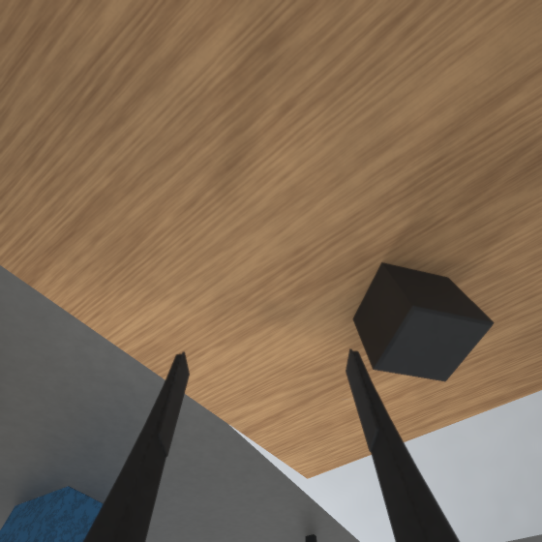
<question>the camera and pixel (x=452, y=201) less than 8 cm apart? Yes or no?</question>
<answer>No</answer>
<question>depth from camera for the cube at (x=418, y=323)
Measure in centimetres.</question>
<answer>12.9 cm</answer>
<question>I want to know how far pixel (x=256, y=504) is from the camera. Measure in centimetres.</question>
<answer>231.3 cm</answer>
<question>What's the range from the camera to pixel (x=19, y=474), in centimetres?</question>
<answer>200.4 cm</answer>
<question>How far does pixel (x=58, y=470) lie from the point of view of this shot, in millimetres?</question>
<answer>1989 mm</answer>
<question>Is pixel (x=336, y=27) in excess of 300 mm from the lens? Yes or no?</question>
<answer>No</answer>
